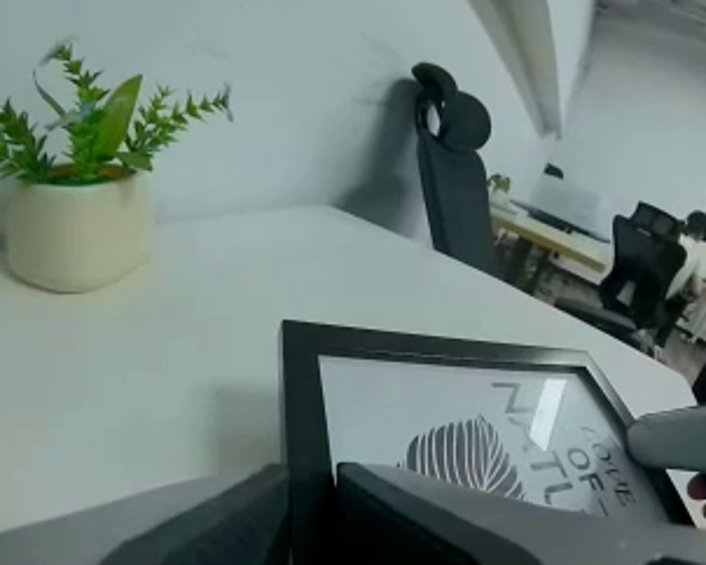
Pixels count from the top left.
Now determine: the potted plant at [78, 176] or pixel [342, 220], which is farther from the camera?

pixel [342, 220]

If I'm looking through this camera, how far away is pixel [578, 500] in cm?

13.7

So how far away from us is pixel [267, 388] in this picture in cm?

19.5

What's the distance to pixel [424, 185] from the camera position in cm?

59.7

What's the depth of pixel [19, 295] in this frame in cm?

19.0

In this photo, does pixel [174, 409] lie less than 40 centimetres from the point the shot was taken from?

Yes

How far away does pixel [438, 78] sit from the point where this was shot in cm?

62.2

